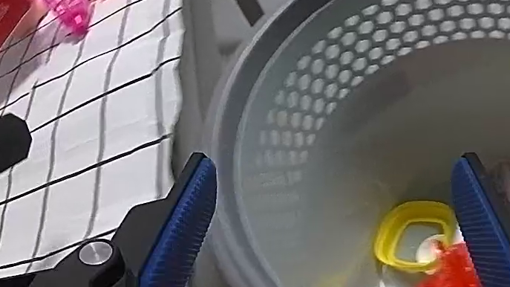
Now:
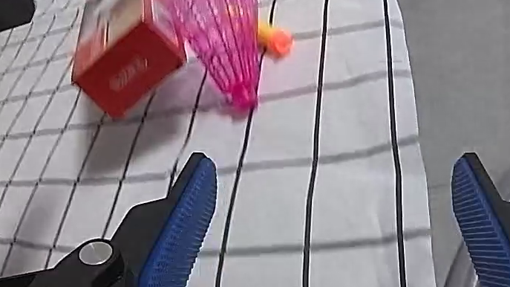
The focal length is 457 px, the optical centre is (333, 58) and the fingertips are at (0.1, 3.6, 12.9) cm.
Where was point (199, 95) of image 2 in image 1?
[55, 37]
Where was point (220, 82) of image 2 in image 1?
[61, 17]
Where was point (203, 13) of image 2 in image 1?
out of view
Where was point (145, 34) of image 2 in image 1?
out of view
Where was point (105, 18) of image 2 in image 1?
out of view
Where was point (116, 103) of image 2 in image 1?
out of view
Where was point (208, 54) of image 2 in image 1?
out of view
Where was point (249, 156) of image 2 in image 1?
[80, 59]
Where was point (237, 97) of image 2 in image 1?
[73, 25]
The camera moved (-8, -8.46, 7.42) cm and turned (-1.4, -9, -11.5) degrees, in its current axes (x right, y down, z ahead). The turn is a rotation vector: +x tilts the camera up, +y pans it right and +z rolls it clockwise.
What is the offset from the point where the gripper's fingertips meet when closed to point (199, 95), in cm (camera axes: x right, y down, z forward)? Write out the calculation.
In image 1: (55, 37)
Lens distortion: too large to triangulate
Depth by eye ~ 26.9 cm
Right of the camera ~ -8.1 cm
Down from the camera ~ 2.2 cm
Offset = (right, down, depth) - fingertips = (-8.1, 2.2, 26.9) - (0.1, 3.6, 12.9) = (-8.2, -1.4, 14.0) cm
Is that point where the fingertips would close? no
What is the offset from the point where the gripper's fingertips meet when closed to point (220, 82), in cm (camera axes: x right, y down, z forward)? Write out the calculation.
In image 1: (61, 17)
Lens distortion: too large to triangulate
Depth by eye ~ 24.3 cm
Right of the camera = (x - centre x) * depth / focal length = (220 - 333) * 24.3 / 457 = -6.0 cm
Down from the camera = (y - centre y) * depth / focal length = (82 - 58) * 24.3 / 457 = 1.3 cm
Offset = (right, down, depth) - fingertips = (-6.0, 1.3, 24.3) - (0.1, 3.6, 12.9) = (-6.1, -2.3, 11.4) cm
Is that point where the fingertips would close? no
